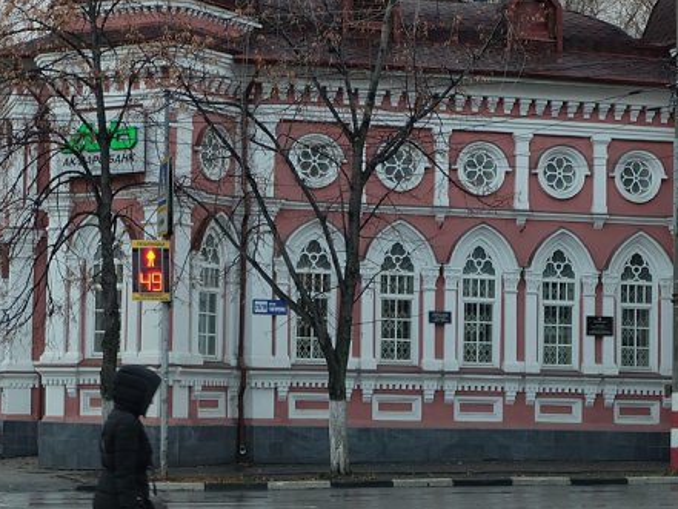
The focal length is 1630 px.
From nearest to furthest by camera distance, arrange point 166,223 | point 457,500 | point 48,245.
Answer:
point 457,500 < point 166,223 < point 48,245

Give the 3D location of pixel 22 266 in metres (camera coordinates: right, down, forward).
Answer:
(-7.44, 0.29, 38.05)

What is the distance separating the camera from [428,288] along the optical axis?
122 ft

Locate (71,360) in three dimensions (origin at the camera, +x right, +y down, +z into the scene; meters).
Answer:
(-5.69, 2.26, 34.44)

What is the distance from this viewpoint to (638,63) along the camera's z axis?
3947cm

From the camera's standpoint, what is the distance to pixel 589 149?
3823cm

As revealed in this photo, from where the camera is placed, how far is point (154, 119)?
3477 cm

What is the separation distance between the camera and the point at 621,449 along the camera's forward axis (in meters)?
37.8

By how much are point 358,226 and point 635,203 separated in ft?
33.0

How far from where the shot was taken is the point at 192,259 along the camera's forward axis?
34990mm

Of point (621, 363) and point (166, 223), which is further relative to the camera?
point (621, 363)

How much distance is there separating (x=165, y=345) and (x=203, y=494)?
11.9 ft

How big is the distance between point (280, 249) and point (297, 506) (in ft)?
27.7

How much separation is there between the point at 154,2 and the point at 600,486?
13.4 metres

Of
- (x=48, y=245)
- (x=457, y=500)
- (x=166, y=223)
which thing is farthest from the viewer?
(x=48, y=245)

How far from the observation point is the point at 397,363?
3680 cm

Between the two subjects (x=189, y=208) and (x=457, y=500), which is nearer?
(x=457, y=500)

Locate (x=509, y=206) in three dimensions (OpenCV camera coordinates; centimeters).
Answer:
(392, -109, 3753)

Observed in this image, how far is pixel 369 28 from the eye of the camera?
35.7 meters

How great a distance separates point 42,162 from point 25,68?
4562 mm

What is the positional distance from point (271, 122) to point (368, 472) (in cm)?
854

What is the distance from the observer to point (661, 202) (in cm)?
3880
